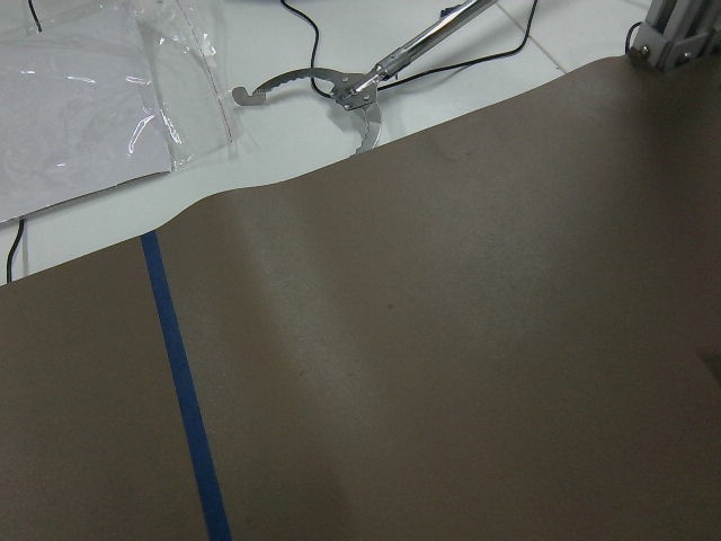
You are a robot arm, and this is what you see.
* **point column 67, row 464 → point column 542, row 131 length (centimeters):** 34.9
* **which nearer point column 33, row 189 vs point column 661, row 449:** point column 661, row 449
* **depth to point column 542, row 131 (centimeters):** 35.7
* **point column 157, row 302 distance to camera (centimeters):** 31.2
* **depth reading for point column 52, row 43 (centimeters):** 61.7
